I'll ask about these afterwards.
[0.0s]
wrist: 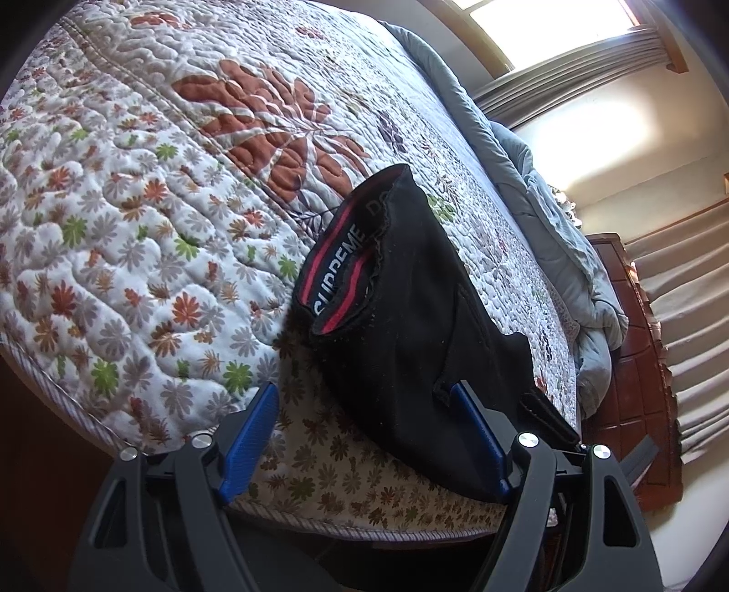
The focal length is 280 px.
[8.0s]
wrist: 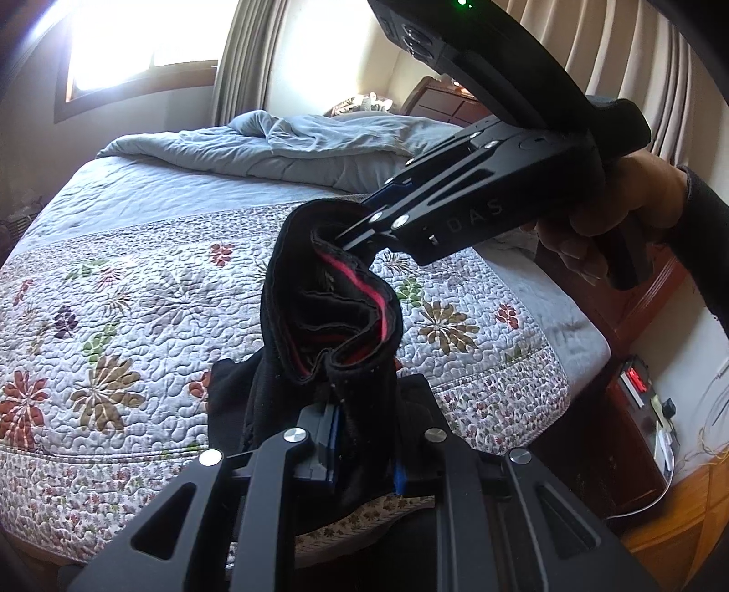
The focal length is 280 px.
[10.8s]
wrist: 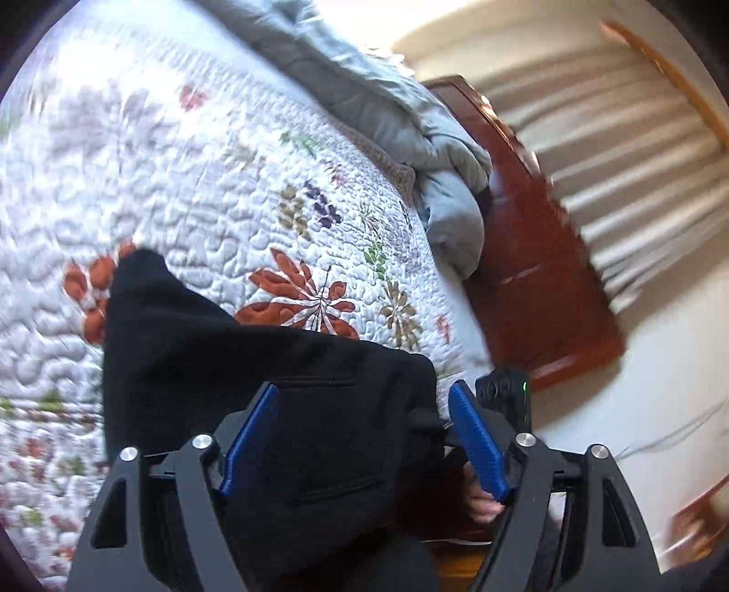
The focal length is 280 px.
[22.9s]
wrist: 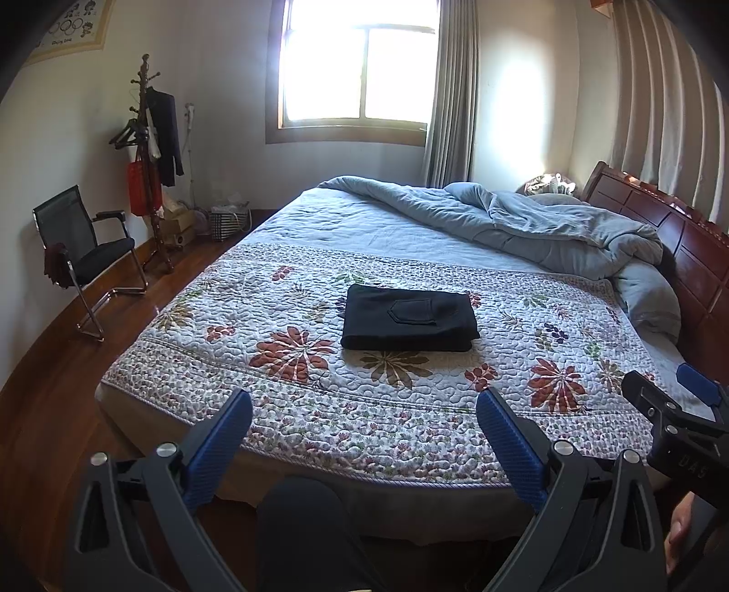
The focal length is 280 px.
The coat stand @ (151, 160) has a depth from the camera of 135.1 cm.
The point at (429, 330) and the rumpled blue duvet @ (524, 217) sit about 95.2 cm from each other.
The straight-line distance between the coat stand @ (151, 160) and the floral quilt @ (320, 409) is 210.5 cm.
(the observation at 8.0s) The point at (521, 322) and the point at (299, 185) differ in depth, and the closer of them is the point at (521, 322).
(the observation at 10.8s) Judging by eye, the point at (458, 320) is 84.4 cm from the camera.
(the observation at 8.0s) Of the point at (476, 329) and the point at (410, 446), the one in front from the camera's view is the point at (410, 446).
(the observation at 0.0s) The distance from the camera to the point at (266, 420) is 9.0 cm.
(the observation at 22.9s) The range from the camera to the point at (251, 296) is 76.1 cm.
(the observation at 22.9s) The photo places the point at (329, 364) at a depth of 57.7 cm.
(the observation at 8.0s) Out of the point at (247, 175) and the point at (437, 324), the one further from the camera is the point at (247, 175).
